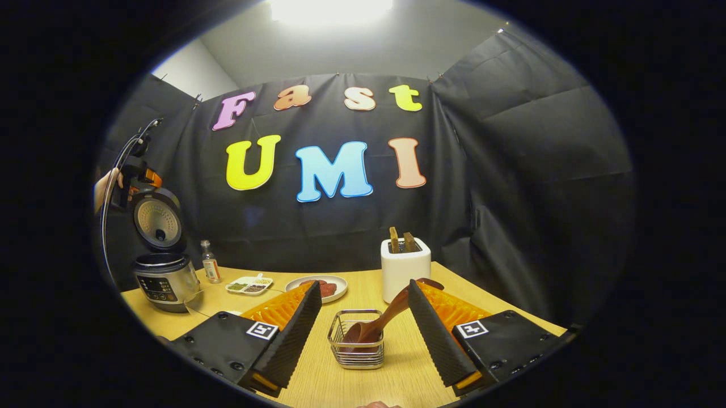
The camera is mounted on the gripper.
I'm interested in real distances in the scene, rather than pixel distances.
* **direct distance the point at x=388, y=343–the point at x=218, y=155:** 1162 mm
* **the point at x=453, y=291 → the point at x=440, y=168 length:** 725 mm
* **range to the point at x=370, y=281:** 583 mm
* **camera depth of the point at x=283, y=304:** 93 mm
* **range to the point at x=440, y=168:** 903 mm
